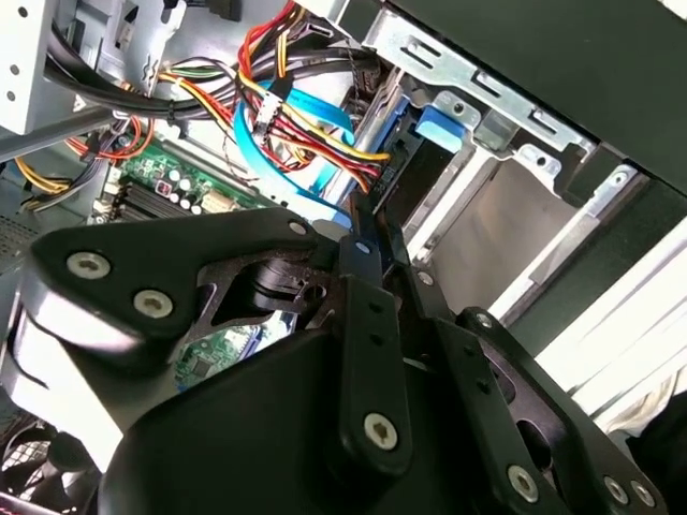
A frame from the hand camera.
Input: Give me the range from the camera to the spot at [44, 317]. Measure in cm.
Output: 6.7 centimetres
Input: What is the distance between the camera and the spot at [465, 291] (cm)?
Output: 25.6 centimetres
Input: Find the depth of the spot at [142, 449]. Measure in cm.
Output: 5.6 centimetres
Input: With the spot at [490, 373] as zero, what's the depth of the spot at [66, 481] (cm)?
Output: 22.0 centimetres
